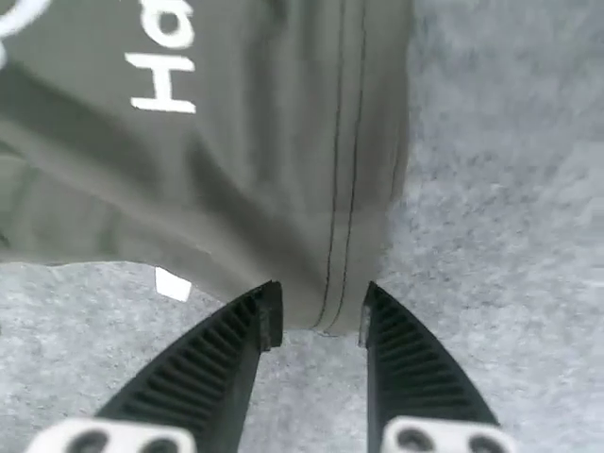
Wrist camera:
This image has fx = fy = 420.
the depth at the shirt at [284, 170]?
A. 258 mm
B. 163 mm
B. 163 mm
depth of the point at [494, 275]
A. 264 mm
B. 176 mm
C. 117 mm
B. 176 mm
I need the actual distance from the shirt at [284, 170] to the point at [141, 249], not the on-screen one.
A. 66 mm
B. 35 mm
A. 66 mm
